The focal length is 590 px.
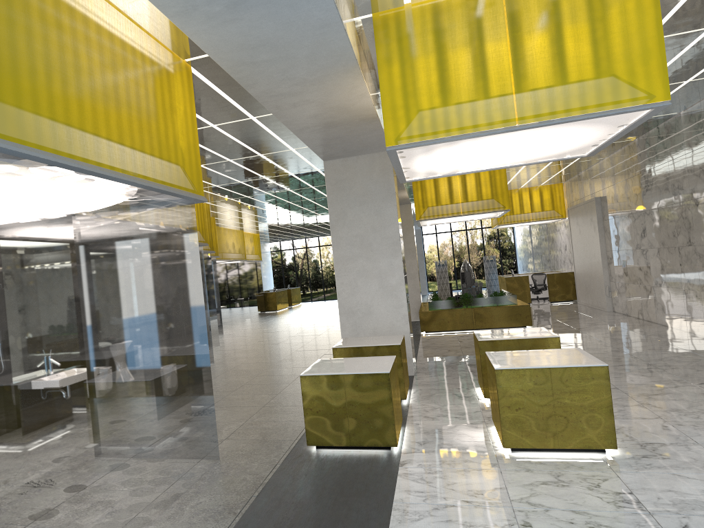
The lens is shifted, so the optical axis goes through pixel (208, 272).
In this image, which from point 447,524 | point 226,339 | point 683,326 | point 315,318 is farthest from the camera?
point 315,318

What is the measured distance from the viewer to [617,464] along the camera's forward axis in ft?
23.1

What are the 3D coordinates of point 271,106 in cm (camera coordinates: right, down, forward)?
(101, -267, 945)

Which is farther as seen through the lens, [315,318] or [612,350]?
[315,318]

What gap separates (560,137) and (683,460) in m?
4.28

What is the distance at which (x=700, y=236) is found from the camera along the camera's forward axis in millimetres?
14953

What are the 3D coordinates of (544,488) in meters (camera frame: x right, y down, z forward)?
(3.73, 2.40, 6.54)

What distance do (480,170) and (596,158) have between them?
15.5 m

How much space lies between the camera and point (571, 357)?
314 inches

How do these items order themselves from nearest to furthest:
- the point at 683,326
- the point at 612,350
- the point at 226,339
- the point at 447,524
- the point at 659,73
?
1. the point at 447,524
2. the point at 659,73
3. the point at 612,350
4. the point at 683,326
5. the point at 226,339

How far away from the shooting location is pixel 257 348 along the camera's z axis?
22.0 m

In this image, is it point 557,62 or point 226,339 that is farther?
point 226,339

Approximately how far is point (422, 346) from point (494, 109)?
1249 centimetres

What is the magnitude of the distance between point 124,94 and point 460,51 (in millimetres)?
4191

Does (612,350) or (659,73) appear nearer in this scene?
(659,73)

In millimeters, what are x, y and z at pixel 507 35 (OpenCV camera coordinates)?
(3615, -2877, 7107)

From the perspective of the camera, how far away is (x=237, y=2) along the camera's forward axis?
5787 millimetres

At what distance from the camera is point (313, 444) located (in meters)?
8.63

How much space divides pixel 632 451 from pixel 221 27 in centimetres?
725

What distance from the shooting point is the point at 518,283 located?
29.6 m

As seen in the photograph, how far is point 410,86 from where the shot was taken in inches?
295

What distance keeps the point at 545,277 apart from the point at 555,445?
87.3 ft

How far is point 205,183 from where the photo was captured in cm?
1923
